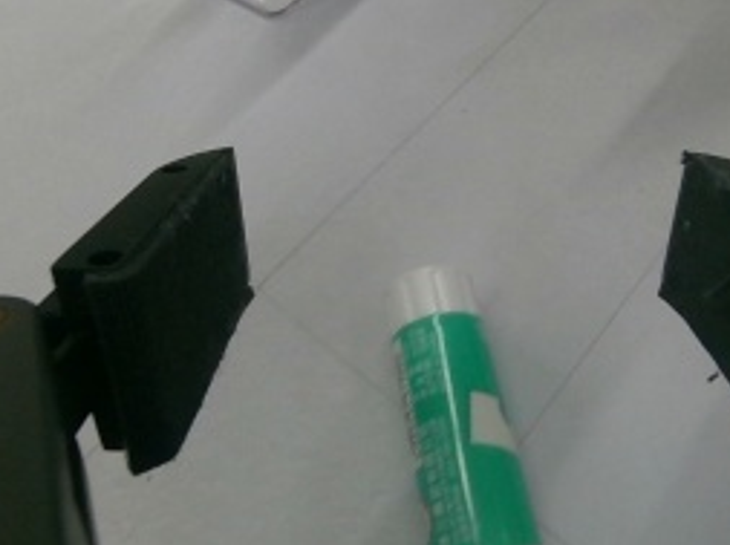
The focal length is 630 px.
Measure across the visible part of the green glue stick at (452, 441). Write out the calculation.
Physical span ≈ 2.2 cm
Endpoints: (415, 453), (507, 426)
Apparent span = √((507 − 415)² + (453 − 426)²) = 96 px
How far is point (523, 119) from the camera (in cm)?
21.7
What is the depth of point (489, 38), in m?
0.240
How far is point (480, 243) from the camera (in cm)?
19.5
